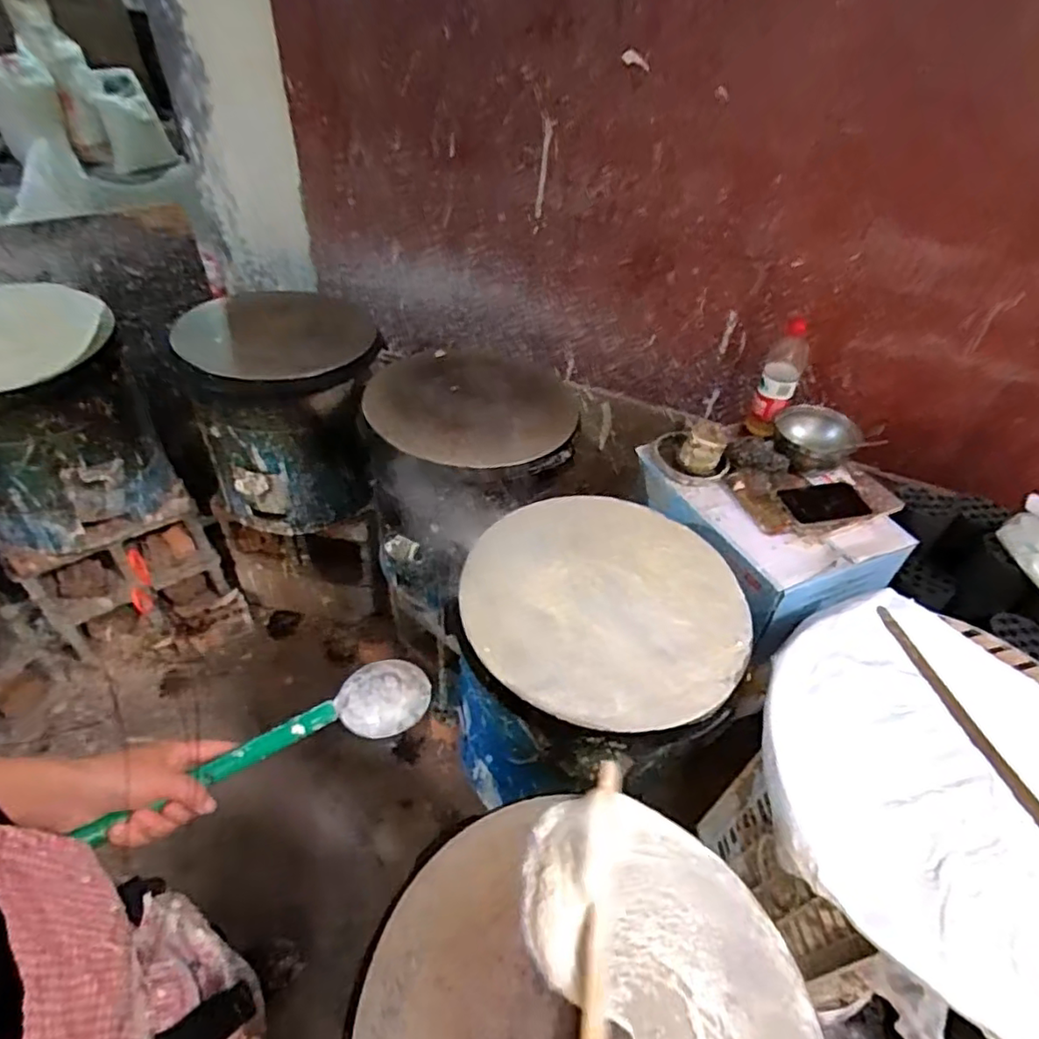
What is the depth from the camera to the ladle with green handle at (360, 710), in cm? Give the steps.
Opposite edges: (89, 845), (427, 676)
Real size parallel to the image plane ≈ 35.0 cm
Apparent size = √((427 - 89)² + (845 - 676)²) = 378 px
Focal length ≈ 610 px
Depth = focal length × real size / apparent size = 610 × 35.0 / 378 = 56.5 cm
